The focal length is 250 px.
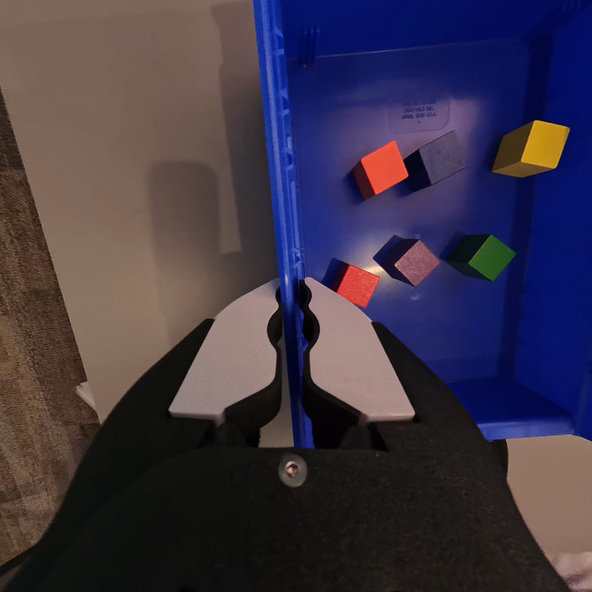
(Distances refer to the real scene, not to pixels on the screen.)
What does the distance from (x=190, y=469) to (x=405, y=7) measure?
24.0cm

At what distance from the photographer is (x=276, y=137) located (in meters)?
0.098

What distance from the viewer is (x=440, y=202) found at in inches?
7.57

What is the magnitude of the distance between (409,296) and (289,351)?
13.5 cm

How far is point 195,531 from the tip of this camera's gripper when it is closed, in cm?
11.4

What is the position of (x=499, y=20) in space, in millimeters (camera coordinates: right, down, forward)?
(130, -175, 158)

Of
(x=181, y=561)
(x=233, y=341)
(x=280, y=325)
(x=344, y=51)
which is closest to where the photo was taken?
(x=181, y=561)

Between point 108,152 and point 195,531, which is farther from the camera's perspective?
point 108,152

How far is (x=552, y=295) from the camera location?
0.620 ft

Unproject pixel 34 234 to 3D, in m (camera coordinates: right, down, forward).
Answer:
(-0.939, -0.222, 0.892)

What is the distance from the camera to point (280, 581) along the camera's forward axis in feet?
0.121

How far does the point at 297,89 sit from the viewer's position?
0.572 feet

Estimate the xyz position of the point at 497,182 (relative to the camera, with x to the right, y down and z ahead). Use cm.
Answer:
(15.4, -8.7, 19.0)

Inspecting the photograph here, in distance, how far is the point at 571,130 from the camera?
0.545 ft

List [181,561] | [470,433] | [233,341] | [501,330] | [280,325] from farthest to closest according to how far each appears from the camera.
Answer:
[501,330] → [280,325] → [233,341] → [470,433] → [181,561]

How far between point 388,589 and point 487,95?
10.41 inches

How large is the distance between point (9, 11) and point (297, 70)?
0.195 m

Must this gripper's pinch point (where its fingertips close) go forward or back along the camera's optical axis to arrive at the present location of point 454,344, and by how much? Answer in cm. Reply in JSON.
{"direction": "forward", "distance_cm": 7.3}

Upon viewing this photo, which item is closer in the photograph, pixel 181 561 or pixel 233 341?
pixel 181 561

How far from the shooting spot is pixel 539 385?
204 mm

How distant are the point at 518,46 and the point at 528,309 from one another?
0.191 m

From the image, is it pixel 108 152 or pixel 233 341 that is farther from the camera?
pixel 108 152

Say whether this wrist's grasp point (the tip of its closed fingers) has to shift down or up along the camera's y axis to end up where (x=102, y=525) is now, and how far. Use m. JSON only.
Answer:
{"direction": "down", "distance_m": 0.046}

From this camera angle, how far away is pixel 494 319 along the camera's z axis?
21.4 centimetres

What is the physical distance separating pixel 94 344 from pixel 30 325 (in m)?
1.140

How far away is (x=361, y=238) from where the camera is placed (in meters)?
0.196

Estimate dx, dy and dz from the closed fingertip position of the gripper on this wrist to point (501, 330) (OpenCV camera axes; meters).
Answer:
(0.180, 0.038, 0.072)
